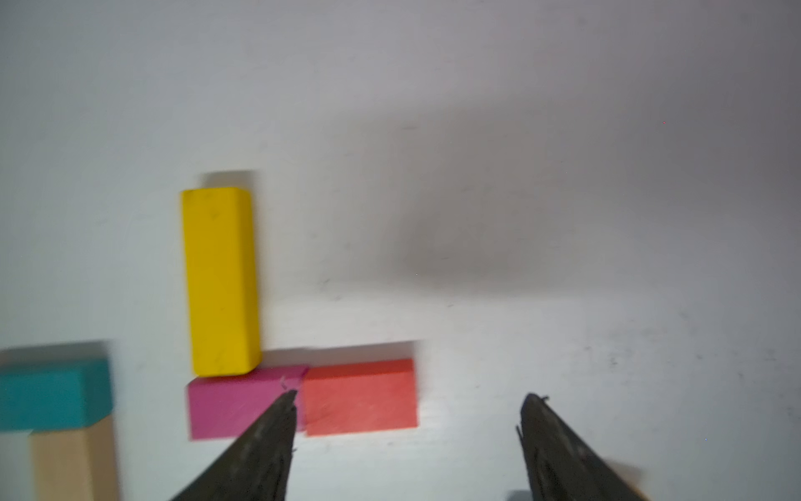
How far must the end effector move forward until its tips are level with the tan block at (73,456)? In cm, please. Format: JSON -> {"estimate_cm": 2.3}
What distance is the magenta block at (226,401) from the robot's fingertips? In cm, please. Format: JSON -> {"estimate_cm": 11.0}
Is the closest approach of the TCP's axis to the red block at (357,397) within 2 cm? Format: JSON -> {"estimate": false}
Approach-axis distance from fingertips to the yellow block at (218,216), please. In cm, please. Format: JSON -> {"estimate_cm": 7.0}
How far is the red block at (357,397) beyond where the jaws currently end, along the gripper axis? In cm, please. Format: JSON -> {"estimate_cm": 3.7}
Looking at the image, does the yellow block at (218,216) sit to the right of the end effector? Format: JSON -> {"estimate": false}
